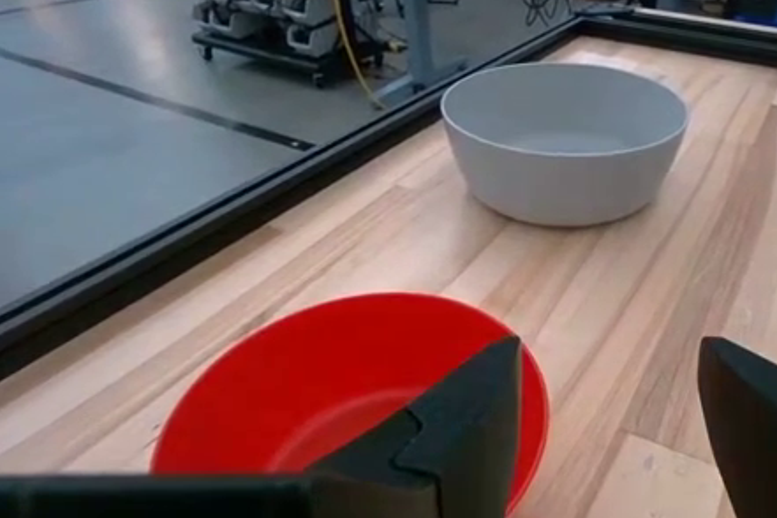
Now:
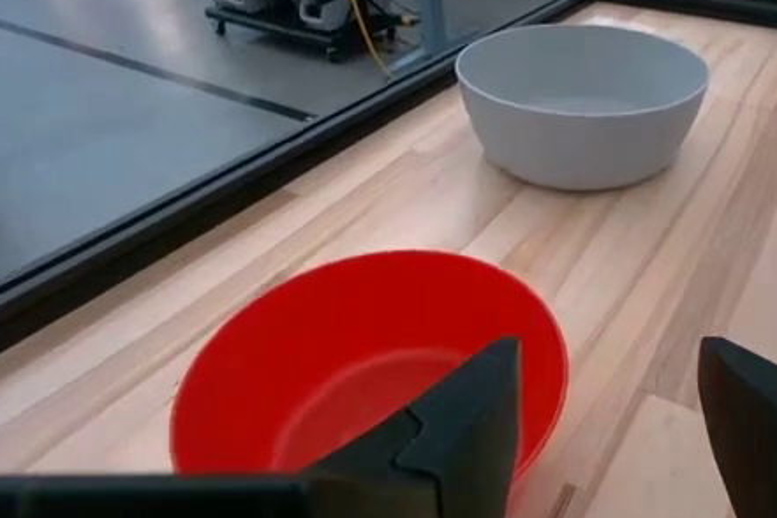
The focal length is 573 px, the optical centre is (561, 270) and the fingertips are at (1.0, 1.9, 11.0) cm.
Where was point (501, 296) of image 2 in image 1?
[480, 337]
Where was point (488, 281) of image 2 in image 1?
[468, 322]
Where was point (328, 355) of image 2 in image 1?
[310, 396]
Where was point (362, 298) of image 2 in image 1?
[344, 341]
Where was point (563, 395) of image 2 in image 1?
[546, 430]
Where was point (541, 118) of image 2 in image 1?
[525, 159]
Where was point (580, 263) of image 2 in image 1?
[563, 300]
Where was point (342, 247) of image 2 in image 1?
[327, 285]
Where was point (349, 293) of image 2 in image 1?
[331, 336]
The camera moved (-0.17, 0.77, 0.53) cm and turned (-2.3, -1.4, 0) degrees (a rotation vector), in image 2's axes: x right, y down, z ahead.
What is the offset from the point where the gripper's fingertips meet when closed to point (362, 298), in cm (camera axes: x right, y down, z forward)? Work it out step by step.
In image 1: (344, 341)
Lens distortion: small
With the camera's turn undone = (344, 341) rotated by (2.3, 1.4, 0) degrees = (361, 317)
Disparity in y = 317 - 298 = 19 px
Pixels from centre = 317 - 270 = 47 px
Depth = (focal length * move down - pixels from centre * move ahead) / disparity = (573 * 0.77 - 47 * 0.53) / 19 = (441.21 - 24.91) / 19 = 416.3 / 19 = 21.9 cm
Right of the camera = (x - centre x) * depth / focal length = (362 - 561) * 21.9 / 573 = -7.6 cm
Down from the camera = (y - centre y) * depth / focal length = (298 - 270) * 21.9 / 573 = 1.1 cm
From the fingertips = (right, down, depth) - fingertips = (-7.6, 1.1, 21.9) - (1.0, 1.9, 11.0) = (-8.6, -0.8, 10.9) cm
Would closing now pinch that exact spot? no
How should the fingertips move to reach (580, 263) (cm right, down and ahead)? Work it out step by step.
In image 1: (563, 300)
Lens distortion: small
With the camera's turn undone = (563, 300) rotated by (2.3, 1.4, 0) degrees = (577, 277)
Disparity in y = 277 - 263 = 14 px
Pixels from centre = 277 - 270 = 7 px
Depth = (focal length * move down - pixels from centre * move ahead) / disparity = (573 * 0.77 - 7 * 0.53) / 14 = (441.21 - 3.71) / 14 = 437.5 / 14 = 31.2 cm
Right of the camera = (x - centre x) * depth / focal length = (580 - 561) * 31.2 / 573 = 1.0 cm
Down from the camera = (y - centre y) * depth / focal length = (263 - 270) * 31.2 / 573 = -0.4 cm
From the fingertips = (right, down, depth) - fingertips = (1.0, -0.4, 31.2) - (1.0, 1.9, 11.0) = (0.0, -2.3, 20.2) cm
Would closing now pinch that exact spot? no
